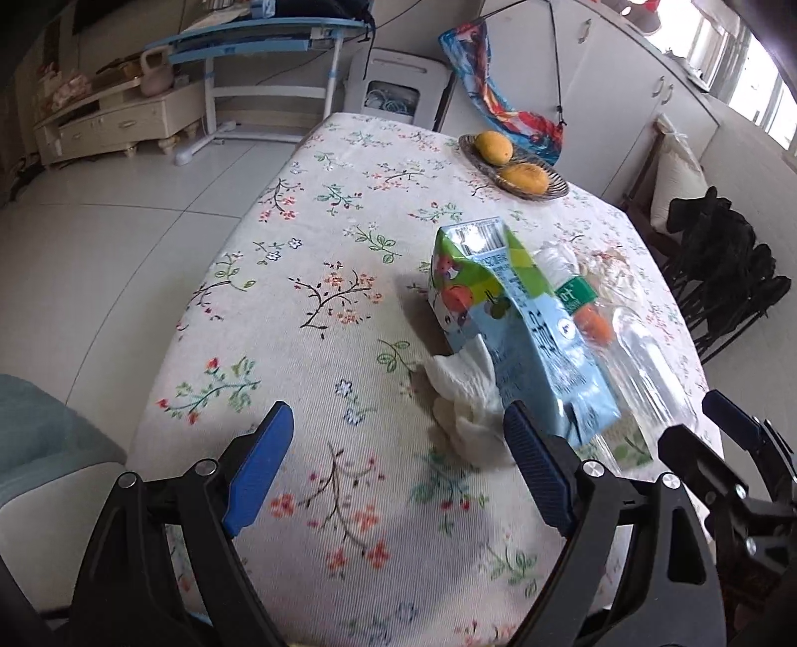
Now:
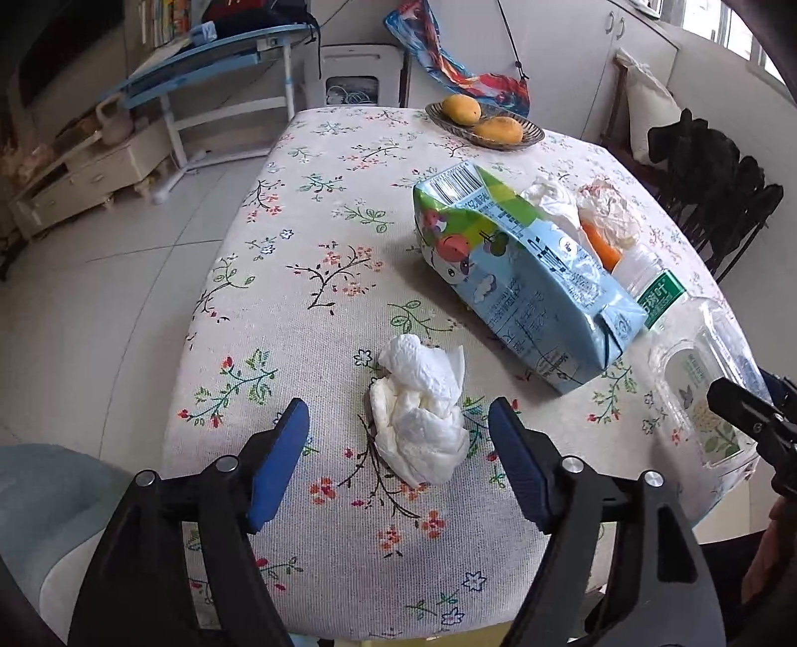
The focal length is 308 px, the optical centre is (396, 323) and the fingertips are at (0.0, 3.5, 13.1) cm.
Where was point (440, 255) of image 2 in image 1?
[443, 300]
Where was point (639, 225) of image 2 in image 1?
[640, 303]
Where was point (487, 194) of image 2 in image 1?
[506, 255]
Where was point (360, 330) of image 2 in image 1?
[346, 360]
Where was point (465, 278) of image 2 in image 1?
[459, 330]
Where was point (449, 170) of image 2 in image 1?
[478, 221]
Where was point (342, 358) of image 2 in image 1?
[324, 384]
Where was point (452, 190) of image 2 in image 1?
[474, 242]
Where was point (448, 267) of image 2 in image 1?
[446, 314]
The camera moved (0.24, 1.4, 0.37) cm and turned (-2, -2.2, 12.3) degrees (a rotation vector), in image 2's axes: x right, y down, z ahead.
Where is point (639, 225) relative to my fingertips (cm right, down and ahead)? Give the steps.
In image 1: (640, 303)
Lens distortion: too large to triangulate
Depth: about 19.3 cm
Right of the camera: about 20.9 cm
Down from the camera: about -8.4 cm
From the fingertips = (right, down, depth) - fingertips = (20.9, -8.4, 19.3) - (0.0, 3.5, 13.1) = (20.9, -11.9, 6.2) cm
If I closed now, would that point be between the fingertips? no
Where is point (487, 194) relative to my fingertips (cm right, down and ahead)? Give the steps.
In image 1: (506, 255)
Lens distortion: too large to triangulate
Depth: about 14.2 cm
Right of the camera: about 4.6 cm
Down from the camera: about -6.6 cm
From the fingertips = (right, down, depth) - fingertips = (4.6, -6.6, 14.2) - (0.0, 3.5, 13.1) = (4.6, -10.1, 1.1) cm
If I closed now, would that point be between the fingertips? no
